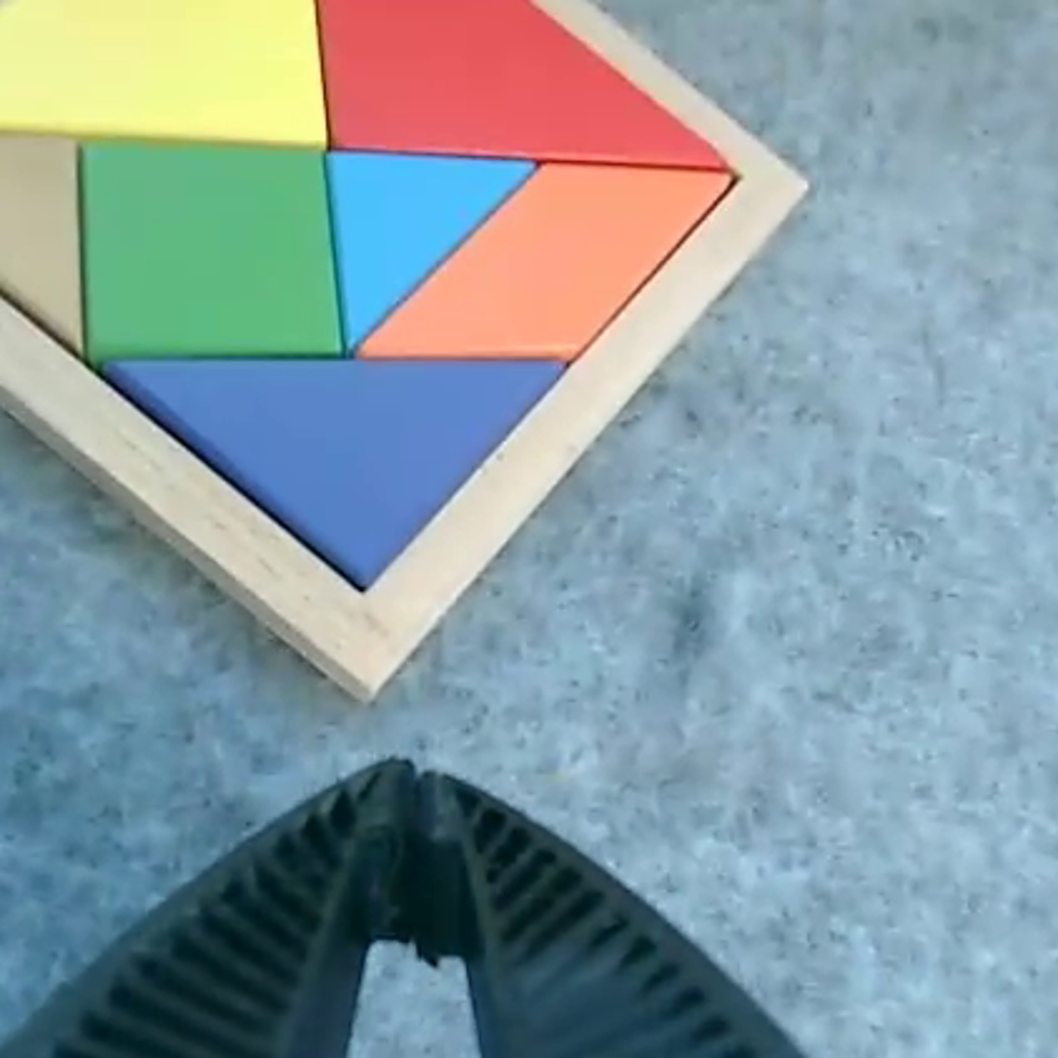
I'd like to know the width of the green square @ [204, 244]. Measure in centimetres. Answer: About 3.5 centimetres.
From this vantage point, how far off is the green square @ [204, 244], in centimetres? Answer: About 16.5 centimetres.
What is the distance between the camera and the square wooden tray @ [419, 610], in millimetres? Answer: About 156 millimetres.
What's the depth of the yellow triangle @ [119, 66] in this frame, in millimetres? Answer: About 172 millimetres.
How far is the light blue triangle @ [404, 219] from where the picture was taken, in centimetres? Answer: About 17.4 centimetres.
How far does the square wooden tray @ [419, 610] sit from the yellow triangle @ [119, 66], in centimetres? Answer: About 9.5 centimetres.
